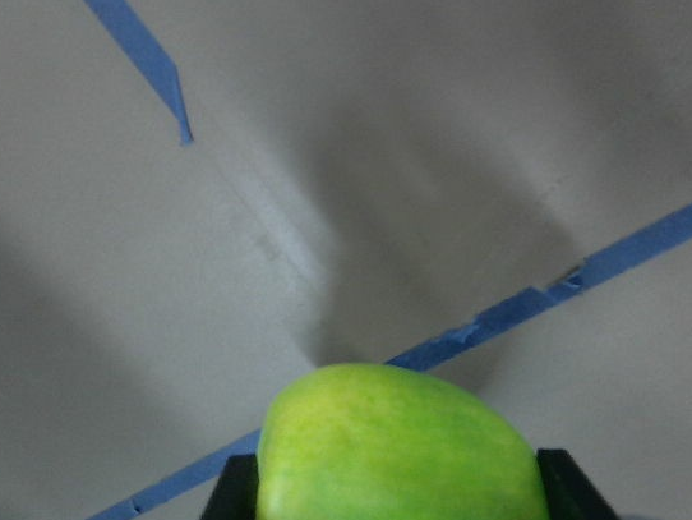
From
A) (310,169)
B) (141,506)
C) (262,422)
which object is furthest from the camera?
(141,506)

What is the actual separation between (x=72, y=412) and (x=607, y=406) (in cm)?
19.8

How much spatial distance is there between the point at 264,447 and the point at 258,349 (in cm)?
4.9

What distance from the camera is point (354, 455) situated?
14.6 cm

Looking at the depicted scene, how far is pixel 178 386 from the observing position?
0.219 metres

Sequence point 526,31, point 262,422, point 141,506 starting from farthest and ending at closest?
point 141,506 > point 262,422 > point 526,31

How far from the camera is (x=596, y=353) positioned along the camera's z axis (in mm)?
186

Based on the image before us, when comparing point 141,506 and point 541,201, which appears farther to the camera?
point 141,506

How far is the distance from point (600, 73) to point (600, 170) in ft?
0.085

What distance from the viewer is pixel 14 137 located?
0.185 meters

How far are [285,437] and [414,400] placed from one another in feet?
0.117

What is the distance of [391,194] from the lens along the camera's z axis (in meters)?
0.174

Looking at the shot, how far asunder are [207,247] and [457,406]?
0.303ft

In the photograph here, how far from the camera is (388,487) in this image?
0.140 meters

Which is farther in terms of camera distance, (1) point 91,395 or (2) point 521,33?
(1) point 91,395

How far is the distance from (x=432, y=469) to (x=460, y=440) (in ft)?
0.037

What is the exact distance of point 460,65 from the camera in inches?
6.11

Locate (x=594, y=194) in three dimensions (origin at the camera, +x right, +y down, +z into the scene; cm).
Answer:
(6.9, -1.8, 16.4)

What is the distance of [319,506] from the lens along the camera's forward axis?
0.140 metres

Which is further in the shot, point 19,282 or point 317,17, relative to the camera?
point 19,282

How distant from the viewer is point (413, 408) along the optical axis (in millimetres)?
155

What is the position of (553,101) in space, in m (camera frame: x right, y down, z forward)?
(0.054, -0.041, 0.155)

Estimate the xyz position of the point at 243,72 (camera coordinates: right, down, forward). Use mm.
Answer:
(-28, -52, 165)
